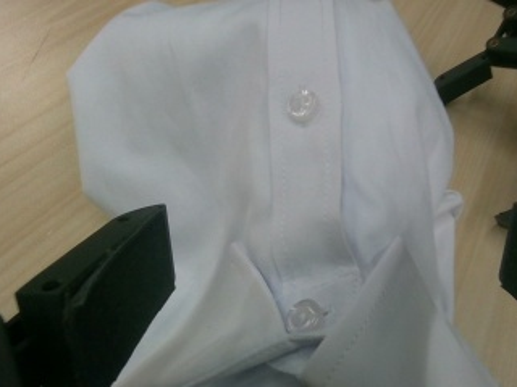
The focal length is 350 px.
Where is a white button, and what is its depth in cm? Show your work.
Location: (302, 102)
Edges: (291, 118), (314, 95)
Span in pixels = √((314 − 291)² + (118 − 95)²) = 33 px
Actual span ≈ 1.1 cm
Distance = focal length × actual span ÷ span in pixels = 350 × 1.1 ÷ 33 = 11.7 cm
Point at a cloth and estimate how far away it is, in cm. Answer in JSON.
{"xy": [260, 116], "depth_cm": 12.2}
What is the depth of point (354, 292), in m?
0.098
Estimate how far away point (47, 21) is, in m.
0.222
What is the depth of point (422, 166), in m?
0.121
